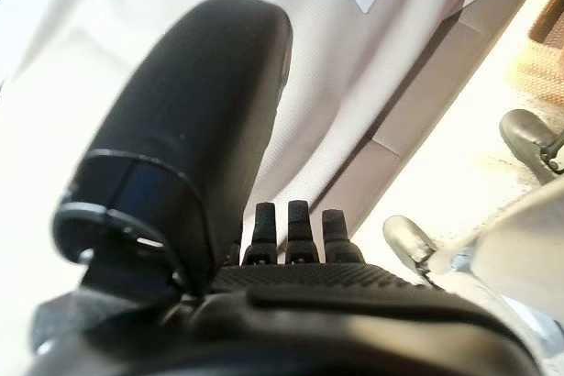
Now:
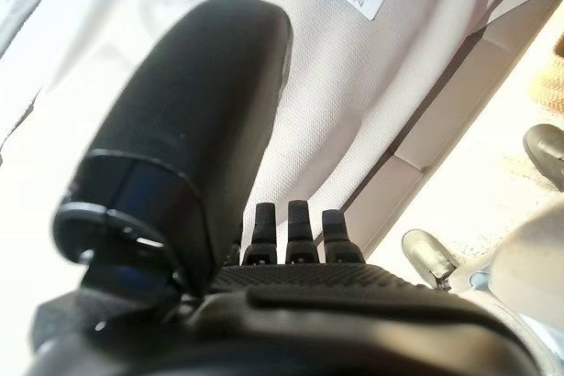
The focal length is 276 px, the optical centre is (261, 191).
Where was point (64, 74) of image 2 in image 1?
[32, 59]
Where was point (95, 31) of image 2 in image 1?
[64, 14]
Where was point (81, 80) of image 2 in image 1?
[50, 65]
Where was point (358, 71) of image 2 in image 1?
[333, 53]
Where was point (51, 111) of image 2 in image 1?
[20, 98]
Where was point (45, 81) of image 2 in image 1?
[12, 67]
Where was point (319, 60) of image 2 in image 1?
[294, 42]
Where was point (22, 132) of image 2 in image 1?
out of view
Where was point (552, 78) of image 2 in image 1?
[527, 63]
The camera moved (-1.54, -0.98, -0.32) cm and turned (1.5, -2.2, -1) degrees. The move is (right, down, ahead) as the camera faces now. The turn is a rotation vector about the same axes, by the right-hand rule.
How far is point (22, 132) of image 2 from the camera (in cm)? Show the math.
In image 1: out of view, so can't triangulate
Depth ≈ 47.4 cm
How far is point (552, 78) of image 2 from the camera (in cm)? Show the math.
In image 1: (527, 63)
Lens distortion: small
Corrected for the turn = (527, 63) rotated by (-1.5, 2.2, 1) degrees = (547, 72)
Disparity in y = 72 − 78 = -6 px, too small to triangulate
Depth ≈ 52.5 cm
